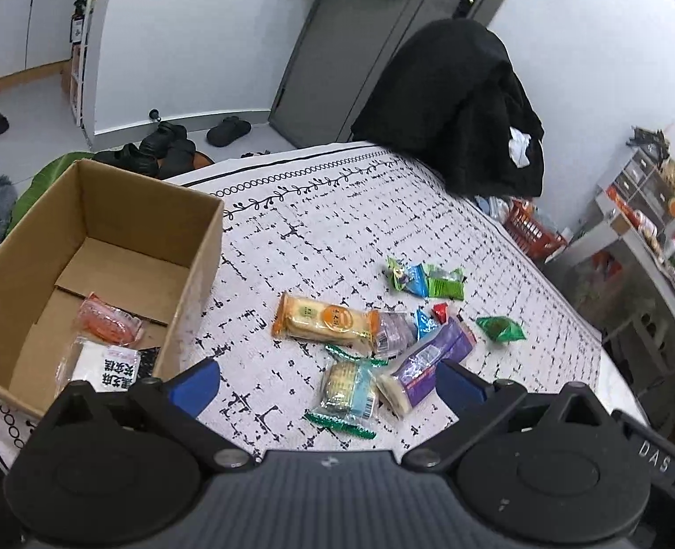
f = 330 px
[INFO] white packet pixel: (106, 368)
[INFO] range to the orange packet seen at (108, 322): 21.5 cm.
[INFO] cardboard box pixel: (199, 271)
